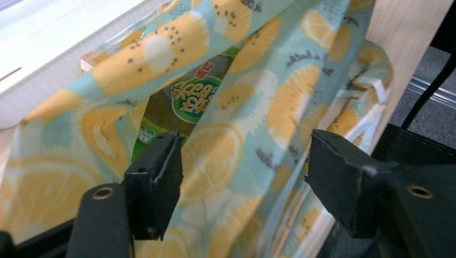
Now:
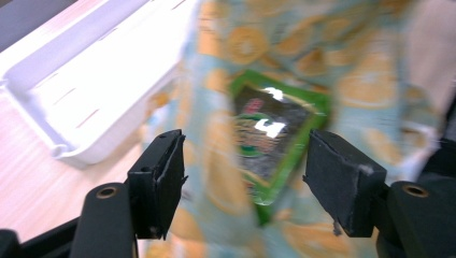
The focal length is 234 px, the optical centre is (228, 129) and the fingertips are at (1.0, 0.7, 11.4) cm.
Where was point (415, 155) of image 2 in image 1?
[370, 111]
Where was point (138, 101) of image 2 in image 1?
[65, 53]
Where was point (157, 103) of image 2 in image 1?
[93, 61]
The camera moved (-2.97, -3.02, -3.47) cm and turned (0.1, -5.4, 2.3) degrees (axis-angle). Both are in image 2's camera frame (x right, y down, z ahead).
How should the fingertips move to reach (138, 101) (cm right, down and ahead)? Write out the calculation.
In image 1: (65, 53)
Lens distortion: small
Corrected for the turn = (65, 53) rotated by (-0.1, 5.4, -2.3) degrees = (93, 64)
Disparity in x = 93 − 138 = -45 px
Pixels from centre = 93 − 228 = -135 px
Depth = (focal length × move right − pixels from centre × move ahead) / disparity = (234 × (-2.97) − (-135) × (-3.47)) / (-45) = (-694.98 − 468.45) / (-45) = -1163.43 / (-45) = 25.9 cm
Right of the camera = (x − centre x) × depth / focal length = (138 − 228) × 25.9 / 234 = -10.0 cm
Down from the camera = (y − centre y) × depth / focal length = (101 − 129) × 25.9 / 234 = -3.1 cm
Offset = (right, down, depth) − fingertips = (-10.0, -3.1, 25.9) − (1.0, 0.7, 11.4) = (-11.0, -3.8, 14.5) cm
Would the fingertips close on that exact spot? no
